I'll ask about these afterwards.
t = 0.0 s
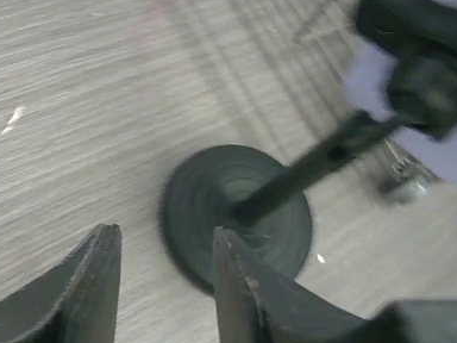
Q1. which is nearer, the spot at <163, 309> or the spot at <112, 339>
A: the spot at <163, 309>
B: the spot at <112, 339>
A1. B

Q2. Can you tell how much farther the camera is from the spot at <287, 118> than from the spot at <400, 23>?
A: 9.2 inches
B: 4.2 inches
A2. A

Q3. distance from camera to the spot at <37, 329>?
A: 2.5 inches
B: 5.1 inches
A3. A

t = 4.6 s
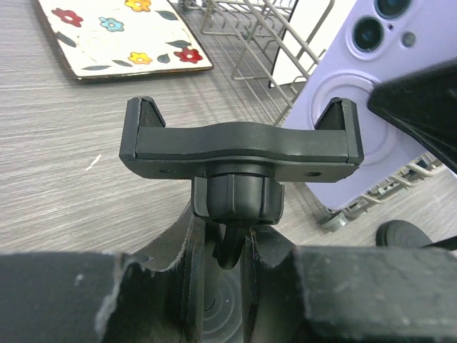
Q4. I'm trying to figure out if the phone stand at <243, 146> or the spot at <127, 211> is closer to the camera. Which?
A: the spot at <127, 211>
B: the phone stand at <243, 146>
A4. B

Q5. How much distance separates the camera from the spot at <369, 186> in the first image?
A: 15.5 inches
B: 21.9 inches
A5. A

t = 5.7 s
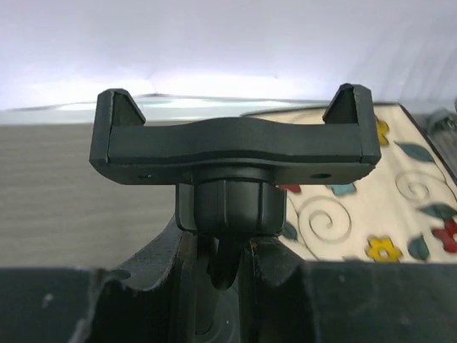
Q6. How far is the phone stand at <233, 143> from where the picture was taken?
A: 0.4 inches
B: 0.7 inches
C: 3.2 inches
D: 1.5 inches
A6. C

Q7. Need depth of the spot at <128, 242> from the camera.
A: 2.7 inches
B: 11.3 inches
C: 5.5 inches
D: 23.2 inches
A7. B

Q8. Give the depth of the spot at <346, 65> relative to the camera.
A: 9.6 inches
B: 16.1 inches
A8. B

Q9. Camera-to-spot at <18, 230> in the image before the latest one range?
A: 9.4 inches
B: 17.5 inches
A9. A

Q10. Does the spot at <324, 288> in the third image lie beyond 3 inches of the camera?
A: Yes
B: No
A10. B

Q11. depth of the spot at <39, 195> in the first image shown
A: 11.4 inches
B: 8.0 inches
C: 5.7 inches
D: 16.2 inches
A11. A

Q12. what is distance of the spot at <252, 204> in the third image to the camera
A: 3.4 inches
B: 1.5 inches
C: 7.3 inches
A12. A

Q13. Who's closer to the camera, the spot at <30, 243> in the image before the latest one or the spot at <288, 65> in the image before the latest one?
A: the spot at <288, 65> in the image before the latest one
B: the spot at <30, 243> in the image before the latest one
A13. B

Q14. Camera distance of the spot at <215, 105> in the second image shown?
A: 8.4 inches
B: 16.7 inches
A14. B

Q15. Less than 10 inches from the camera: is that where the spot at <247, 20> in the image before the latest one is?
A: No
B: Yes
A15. A

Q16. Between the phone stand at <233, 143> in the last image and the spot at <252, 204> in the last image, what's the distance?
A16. 0.7 inches.

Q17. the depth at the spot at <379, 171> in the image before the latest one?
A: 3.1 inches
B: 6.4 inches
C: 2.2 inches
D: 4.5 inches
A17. B

